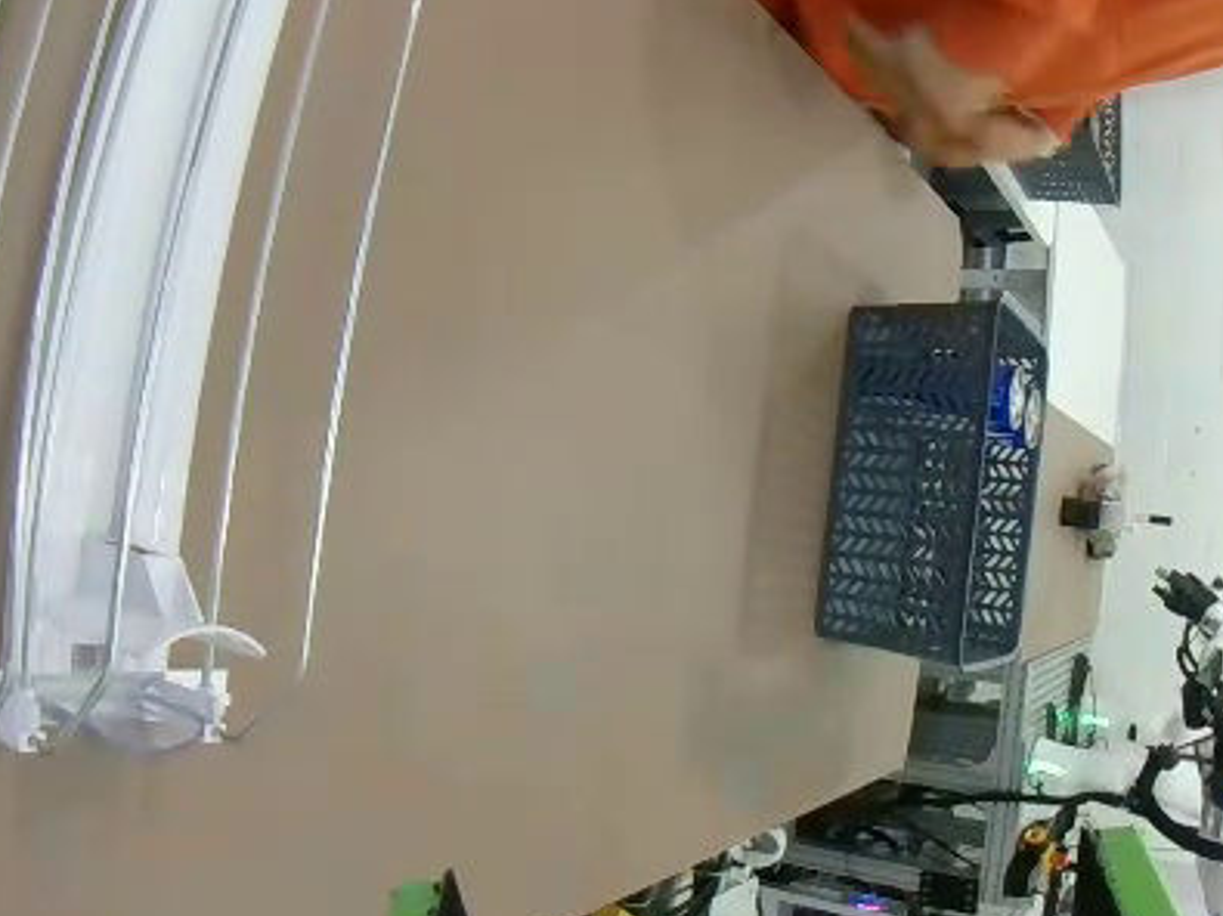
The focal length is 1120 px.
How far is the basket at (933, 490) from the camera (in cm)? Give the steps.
True span ≈ 27.8 cm
Edge pixels: (914, 655), (954, 305)
Apparent span = √((954 − 914)² + (655 − 305)²) = 352 px
Distance from the camera = focal length × true span ÷ apparent span = 1120 × 27.8 ÷ 352 = 88.5 cm
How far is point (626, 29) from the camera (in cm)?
56.7
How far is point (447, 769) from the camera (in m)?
0.51
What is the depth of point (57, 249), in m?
0.30
